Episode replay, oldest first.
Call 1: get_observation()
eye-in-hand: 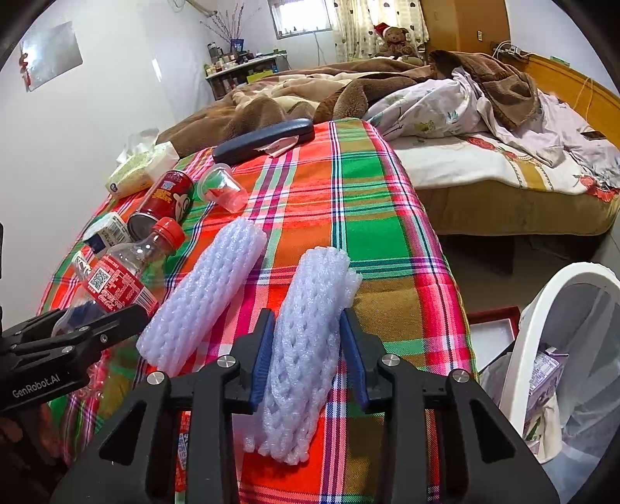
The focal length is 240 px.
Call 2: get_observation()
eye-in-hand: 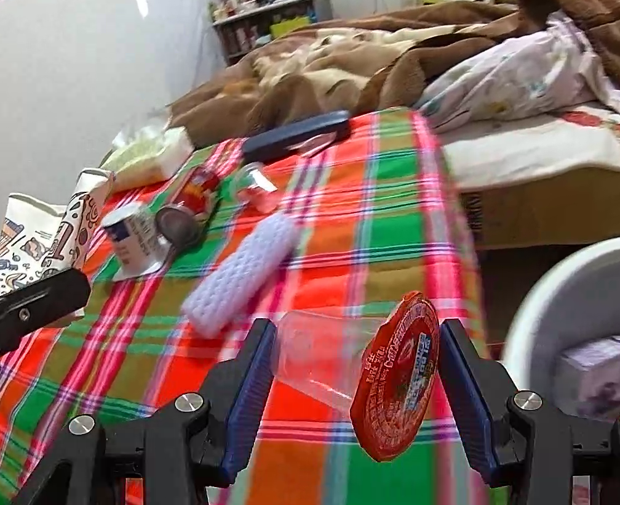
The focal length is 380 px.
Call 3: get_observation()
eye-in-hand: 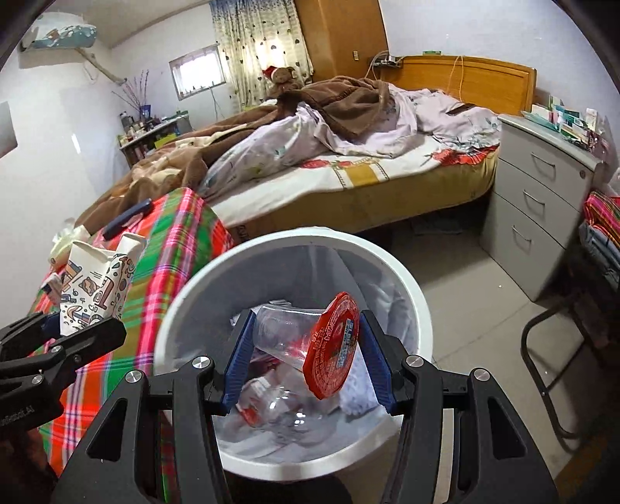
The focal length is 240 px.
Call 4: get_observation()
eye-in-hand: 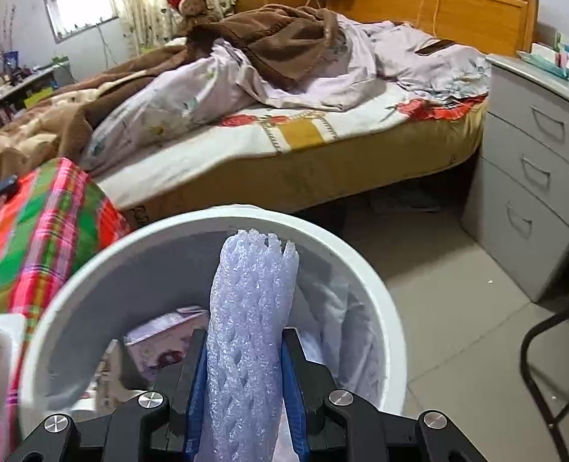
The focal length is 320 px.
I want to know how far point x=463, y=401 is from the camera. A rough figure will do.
55 centimeters.
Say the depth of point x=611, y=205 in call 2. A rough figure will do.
49 centimeters.
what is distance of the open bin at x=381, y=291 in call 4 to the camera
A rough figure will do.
18 centimeters.
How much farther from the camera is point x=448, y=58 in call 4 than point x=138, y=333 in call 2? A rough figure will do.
51 centimeters.
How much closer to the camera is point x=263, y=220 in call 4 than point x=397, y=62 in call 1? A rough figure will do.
69 centimeters.
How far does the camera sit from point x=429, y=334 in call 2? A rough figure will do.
10 centimeters.
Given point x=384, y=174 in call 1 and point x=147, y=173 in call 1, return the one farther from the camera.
Point x=147, y=173 in call 1.
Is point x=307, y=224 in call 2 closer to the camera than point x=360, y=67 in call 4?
Yes.
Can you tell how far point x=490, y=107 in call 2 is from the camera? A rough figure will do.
60 centimeters.
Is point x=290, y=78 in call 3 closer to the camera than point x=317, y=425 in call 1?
No.
